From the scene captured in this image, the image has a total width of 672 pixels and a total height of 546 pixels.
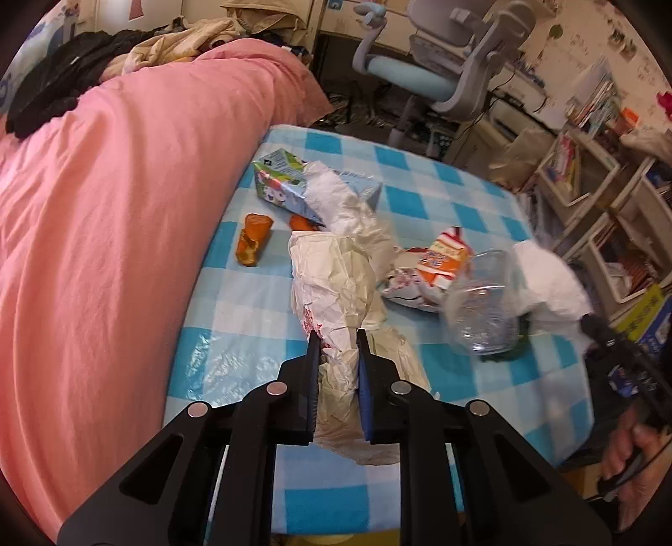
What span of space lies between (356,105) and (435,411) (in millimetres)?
1553

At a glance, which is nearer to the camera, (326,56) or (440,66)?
(440,66)

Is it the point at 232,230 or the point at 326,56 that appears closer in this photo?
the point at 232,230

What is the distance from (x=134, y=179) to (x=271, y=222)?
0.14 meters

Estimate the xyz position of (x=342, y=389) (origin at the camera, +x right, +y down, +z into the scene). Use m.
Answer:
(0.003, 0.044, 0.092)

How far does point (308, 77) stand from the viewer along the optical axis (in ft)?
1.84

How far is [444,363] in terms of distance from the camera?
204 mm

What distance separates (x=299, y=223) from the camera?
238 millimetres

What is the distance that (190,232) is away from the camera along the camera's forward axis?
193 mm

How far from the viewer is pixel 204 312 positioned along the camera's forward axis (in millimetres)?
180

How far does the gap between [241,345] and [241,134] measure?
26.7cm

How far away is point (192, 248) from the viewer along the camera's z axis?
0.632ft

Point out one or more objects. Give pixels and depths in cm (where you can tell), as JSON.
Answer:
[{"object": "crumpled white paper bag", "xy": [336, 286], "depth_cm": 10.7}, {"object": "clear plastic bottle", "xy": [483, 311]}, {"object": "orange wrapper", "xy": [252, 244], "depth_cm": 20.9}, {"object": "blue-and-white checked cloth", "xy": [437, 193], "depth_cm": 35.7}]

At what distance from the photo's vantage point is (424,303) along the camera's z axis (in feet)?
0.68

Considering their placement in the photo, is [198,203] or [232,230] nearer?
[198,203]

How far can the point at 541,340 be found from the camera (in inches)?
9.52

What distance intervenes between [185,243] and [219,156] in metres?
0.12

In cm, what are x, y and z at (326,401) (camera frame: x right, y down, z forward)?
(-0.3, 5.0, 9.3)
